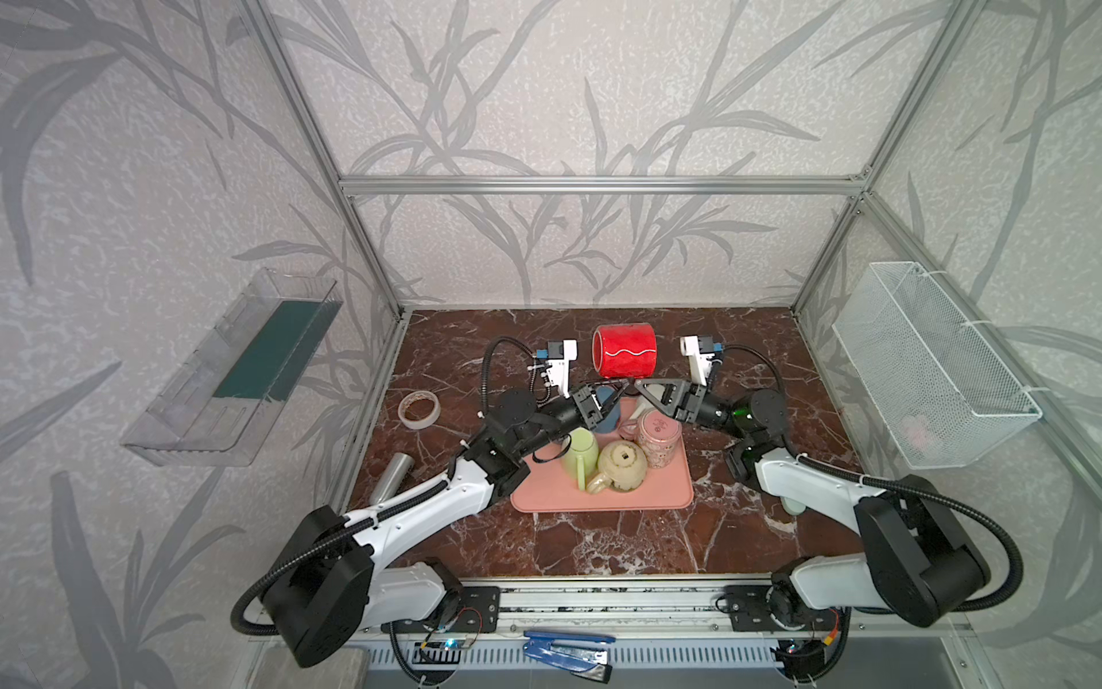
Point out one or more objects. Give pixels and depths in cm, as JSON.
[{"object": "white wire basket", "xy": [937, 386], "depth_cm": 65.1}, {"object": "tape roll", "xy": [427, 421], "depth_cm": 98.7}]
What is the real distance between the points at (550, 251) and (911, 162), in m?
0.82
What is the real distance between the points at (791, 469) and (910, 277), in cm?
52.2
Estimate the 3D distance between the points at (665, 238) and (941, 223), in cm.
55.8
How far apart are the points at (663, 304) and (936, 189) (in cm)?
65.8
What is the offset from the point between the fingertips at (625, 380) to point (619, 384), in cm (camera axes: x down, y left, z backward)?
0.6, 1.0, 0.9
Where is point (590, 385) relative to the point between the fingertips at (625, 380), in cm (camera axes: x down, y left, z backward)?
0.4, 5.8, 3.6
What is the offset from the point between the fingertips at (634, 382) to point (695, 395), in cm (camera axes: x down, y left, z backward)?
1.5, -8.9, 4.8
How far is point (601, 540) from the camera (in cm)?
83.3
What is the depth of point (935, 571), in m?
0.43
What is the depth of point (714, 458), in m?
0.94
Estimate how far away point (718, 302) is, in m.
1.28
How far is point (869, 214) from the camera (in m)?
0.96
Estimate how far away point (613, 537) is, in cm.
83.9
